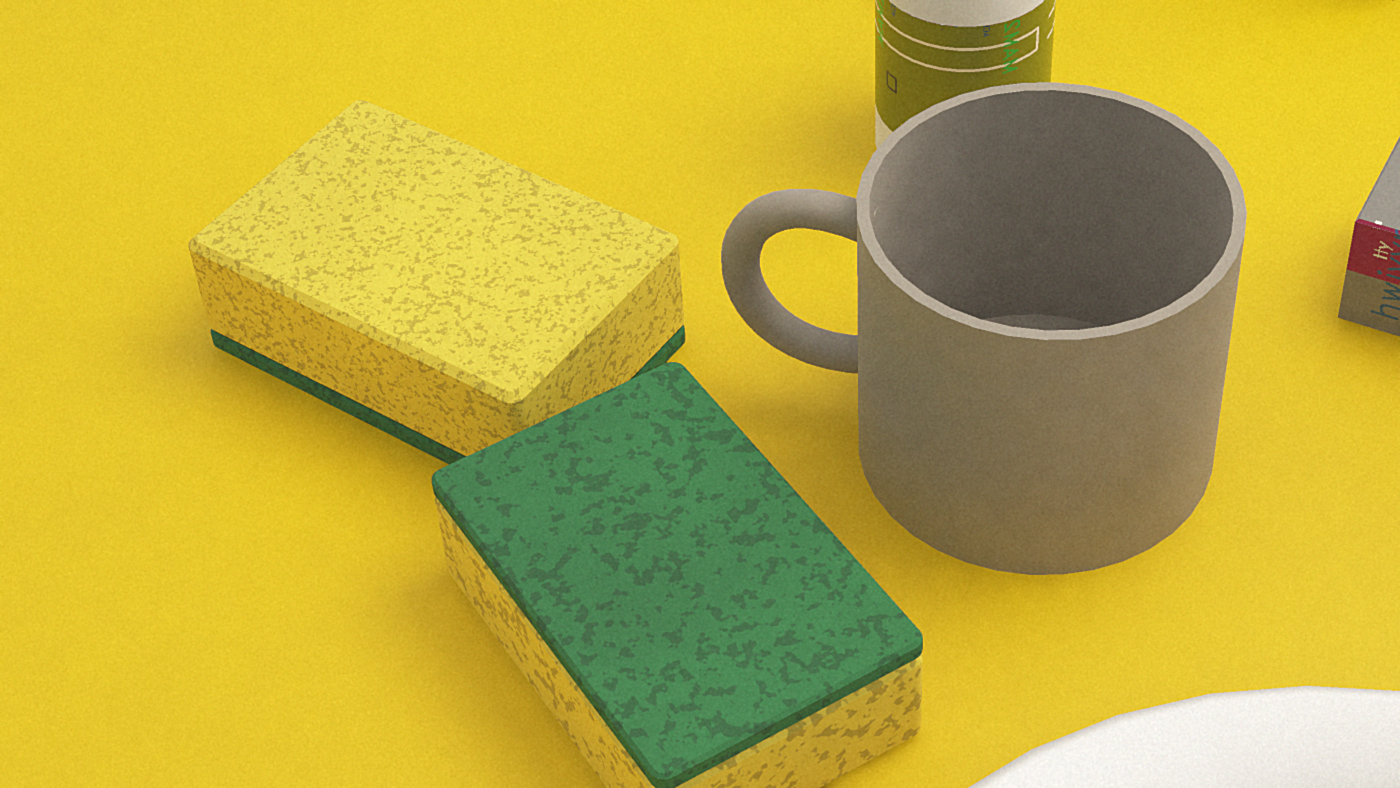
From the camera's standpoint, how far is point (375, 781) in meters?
0.596

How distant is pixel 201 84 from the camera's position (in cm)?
78.0

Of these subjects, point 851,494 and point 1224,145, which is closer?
point 851,494

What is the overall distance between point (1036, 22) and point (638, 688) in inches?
9.19

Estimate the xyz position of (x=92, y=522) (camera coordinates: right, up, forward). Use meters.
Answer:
(-0.155, -0.033, 0.657)

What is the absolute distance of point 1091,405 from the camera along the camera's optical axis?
587 millimetres

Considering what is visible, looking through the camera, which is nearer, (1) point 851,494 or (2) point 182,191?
(1) point 851,494

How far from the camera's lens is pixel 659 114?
0.760 metres

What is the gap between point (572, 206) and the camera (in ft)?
2.213

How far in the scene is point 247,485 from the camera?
66.3 cm

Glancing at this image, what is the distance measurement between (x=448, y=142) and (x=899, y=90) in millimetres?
125

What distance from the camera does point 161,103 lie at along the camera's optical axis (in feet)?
2.542

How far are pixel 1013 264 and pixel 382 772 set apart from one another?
0.696 ft

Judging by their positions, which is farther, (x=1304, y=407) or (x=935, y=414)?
(x=1304, y=407)

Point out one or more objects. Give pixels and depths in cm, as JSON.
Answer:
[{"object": "sponge", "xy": [435, 285], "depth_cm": 65.6}]

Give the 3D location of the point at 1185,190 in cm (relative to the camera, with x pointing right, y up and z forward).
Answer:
(11.9, 5.0, 63.0)

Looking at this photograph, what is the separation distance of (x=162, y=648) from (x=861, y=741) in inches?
6.84

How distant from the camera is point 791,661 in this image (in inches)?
22.42
